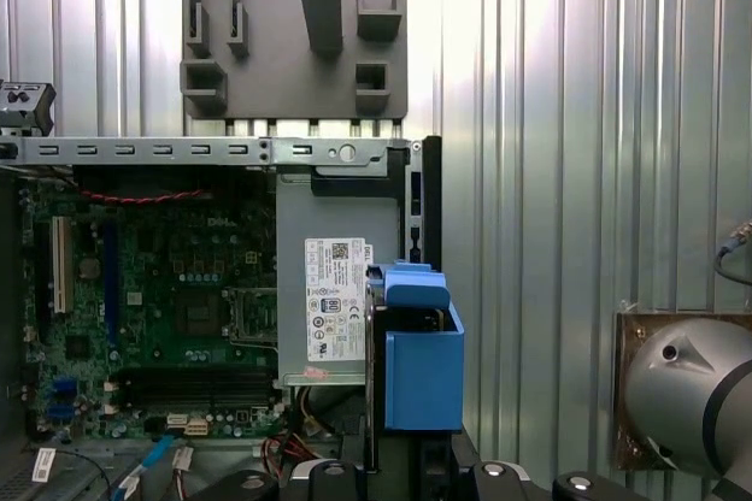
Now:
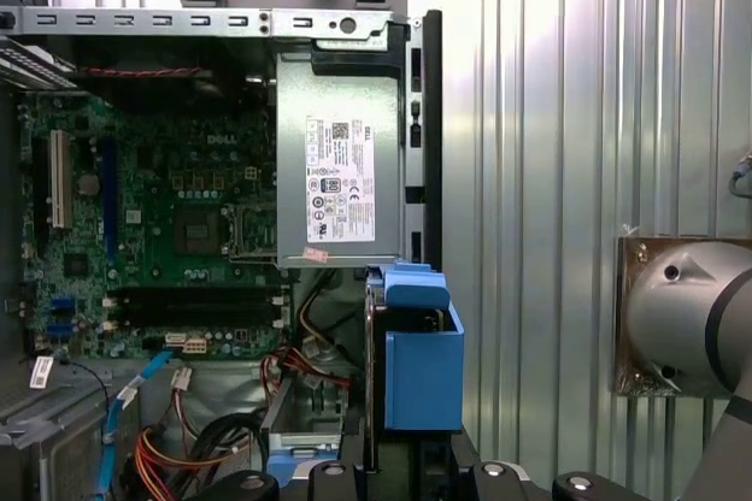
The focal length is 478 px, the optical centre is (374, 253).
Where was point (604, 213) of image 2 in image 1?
[603, 288]
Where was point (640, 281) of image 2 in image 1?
[638, 356]
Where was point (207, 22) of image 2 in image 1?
[208, 150]
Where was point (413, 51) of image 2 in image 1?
[413, 174]
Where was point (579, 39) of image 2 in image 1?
[578, 114]
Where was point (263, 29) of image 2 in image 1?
[263, 157]
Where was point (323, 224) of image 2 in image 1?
[323, 343]
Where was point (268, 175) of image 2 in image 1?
[268, 258]
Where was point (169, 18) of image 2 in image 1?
[169, 147]
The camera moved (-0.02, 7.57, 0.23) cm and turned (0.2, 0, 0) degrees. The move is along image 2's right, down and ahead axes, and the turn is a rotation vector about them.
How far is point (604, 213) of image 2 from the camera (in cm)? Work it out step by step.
In image 1: (603, 288)
Lens distortion: small
Without the rotation = (603, 288) rotated by (-0.2, 0, 0) degrees = (603, 290)
Parallax in y = 290 - 213 = 77 px
Pixels from centre = 290 - 253 = 37 px
Depth = (focal length * move down - pixels from centre * move ahead) / parallax = (478 * 7.57 - 37 * 0.23) / 77 = (3618.46 - 8.51) / 77 = 3609.95 / 77 = 46.9 cm
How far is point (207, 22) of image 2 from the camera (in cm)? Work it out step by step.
In image 1: (208, 150)
Lens distortion: small
Without the rotation = (208, 150) rotated by (-0.2, 0, 0) degrees = (208, 152)
Parallax in y = 152 - 22 = 130 px
Pixels from centre = 152 - 253 = -101 px
Depth = (focal length * move down - pixels from centre * move ahead) / parallax = (478 * 7.57 - (-101) * 0.23) / 130 = (3618.46 - (-23.23)) / 130 = 3641.69 / 130 = 28.0 cm
